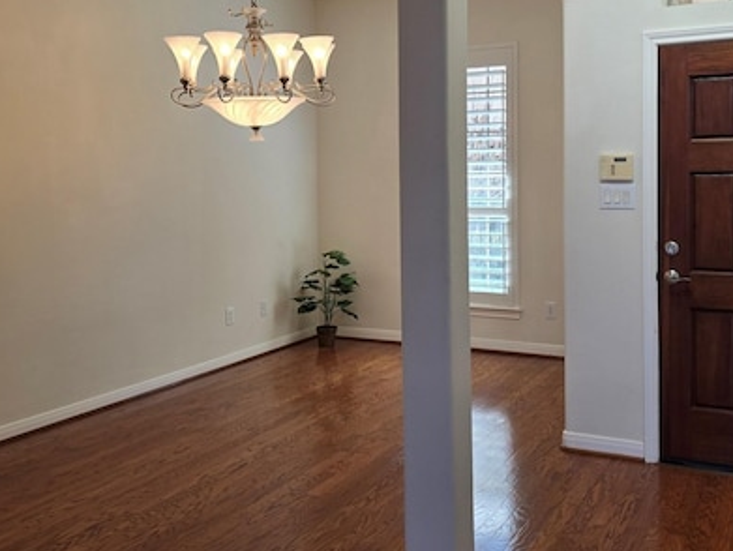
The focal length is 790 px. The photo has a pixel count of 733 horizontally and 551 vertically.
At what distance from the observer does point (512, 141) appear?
5.88 m

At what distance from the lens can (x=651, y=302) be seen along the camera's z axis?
3581 millimetres

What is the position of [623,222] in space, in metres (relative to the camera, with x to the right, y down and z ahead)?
(1.21, -0.25, 3.61)

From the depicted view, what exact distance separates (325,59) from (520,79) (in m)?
2.32

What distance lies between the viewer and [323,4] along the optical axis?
6.59 m

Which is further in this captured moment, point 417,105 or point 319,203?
point 319,203

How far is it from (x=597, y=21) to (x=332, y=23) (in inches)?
135

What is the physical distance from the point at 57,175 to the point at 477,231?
10.1 ft

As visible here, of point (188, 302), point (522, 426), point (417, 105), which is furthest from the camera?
point (188, 302)

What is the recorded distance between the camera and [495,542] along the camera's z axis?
9.74 feet

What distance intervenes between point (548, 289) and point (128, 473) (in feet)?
10.8

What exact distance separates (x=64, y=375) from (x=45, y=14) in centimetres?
203

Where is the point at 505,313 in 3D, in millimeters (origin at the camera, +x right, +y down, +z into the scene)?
(1081, 293, 6069)

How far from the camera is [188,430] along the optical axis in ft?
14.7

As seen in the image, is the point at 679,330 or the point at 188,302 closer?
the point at 679,330

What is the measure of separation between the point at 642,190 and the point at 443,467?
6.05ft

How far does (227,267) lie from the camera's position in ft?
19.2

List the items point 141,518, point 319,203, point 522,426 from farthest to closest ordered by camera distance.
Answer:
point 319,203
point 522,426
point 141,518

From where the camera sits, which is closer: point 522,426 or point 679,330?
point 679,330

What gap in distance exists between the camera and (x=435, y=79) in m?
2.26

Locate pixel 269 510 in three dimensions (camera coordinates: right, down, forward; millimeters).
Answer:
(-393, 960, 3378)

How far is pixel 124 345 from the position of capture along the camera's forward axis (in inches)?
199

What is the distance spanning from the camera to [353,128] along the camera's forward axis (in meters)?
6.59
